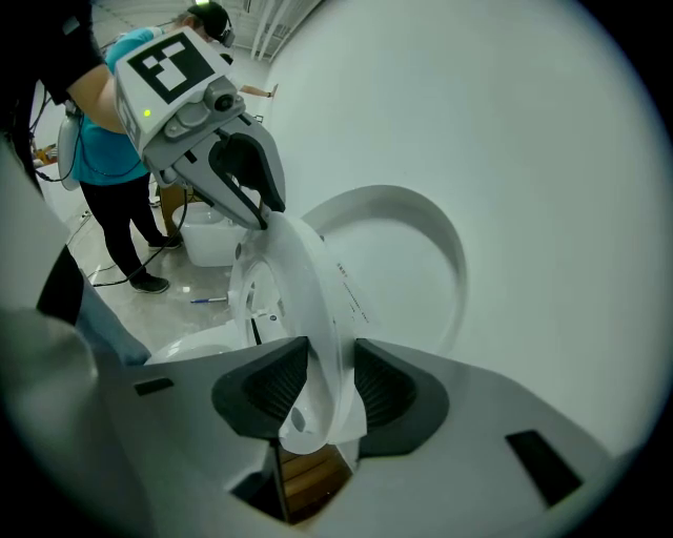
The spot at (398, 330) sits 22.4 centimeters from the camera.
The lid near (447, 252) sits 18.6 centimeters from the camera.
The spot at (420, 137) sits 23.5 centimeters from the camera.
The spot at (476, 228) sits 17.9 centimeters from the camera.
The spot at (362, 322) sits 26.9 centimeters from the camera.
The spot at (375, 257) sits 26.1 centimeters from the camera.
